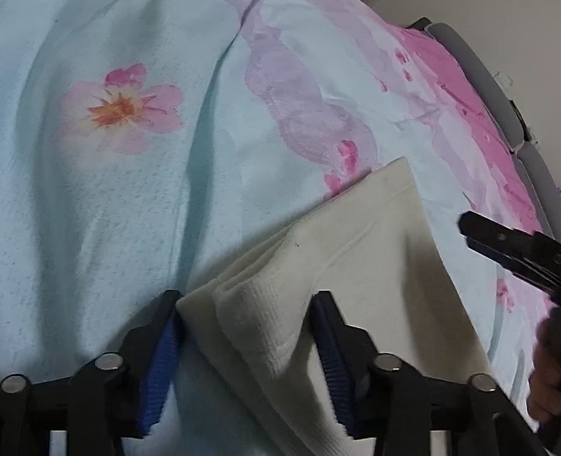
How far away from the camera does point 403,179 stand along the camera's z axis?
247mm

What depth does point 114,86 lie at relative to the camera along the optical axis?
133mm

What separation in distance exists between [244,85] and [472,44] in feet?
7.389

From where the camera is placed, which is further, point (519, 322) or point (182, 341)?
point (519, 322)

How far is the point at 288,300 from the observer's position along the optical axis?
111 mm

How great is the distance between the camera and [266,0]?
0.321 meters

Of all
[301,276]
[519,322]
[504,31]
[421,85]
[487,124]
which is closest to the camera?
[301,276]

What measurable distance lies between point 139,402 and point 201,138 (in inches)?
4.73

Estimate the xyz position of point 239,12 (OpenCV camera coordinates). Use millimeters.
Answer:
(-32, -192, 255)

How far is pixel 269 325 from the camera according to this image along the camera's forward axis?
10.1cm

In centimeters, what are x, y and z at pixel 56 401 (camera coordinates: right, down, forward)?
(-5.2, 4.3, 5.9)

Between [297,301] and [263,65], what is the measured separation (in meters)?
0.202

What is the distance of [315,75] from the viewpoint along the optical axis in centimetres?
30.5

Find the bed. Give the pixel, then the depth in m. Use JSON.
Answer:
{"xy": [77, 225], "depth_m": 0.102}

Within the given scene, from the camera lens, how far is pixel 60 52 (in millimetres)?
135

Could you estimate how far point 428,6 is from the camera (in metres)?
1.737

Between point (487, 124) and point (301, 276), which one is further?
point (487, 124)

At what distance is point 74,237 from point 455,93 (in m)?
1.522
